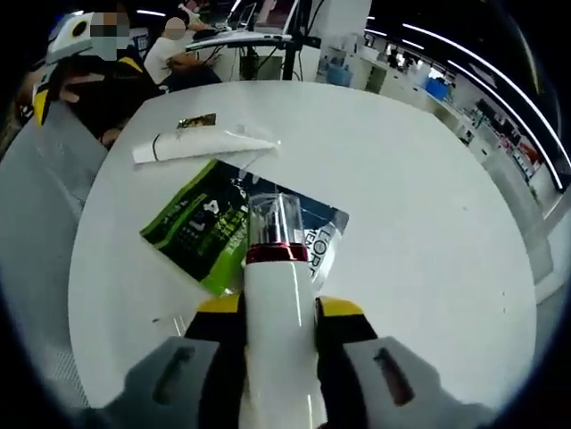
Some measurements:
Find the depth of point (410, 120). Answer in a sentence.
Seen from the camera, point (410, 120) lies at a depth of 412 mm.

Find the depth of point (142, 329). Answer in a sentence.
Seen from the camera, point (142, 329) lies at a depth of 93 mm.

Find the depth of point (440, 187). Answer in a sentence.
Seen from the camera, point (440, 187) lies at a depth of 238 mm.

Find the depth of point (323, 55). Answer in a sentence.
Seen from the camera, point (323, 55) lies at a depth of 2740 mm.

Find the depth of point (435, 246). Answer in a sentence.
Seen from the camera, point (435, 246) lies at a depth of 168 mm.

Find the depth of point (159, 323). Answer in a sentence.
Seen from the camera, point (159, 323) lies at a depth of 100 mm.

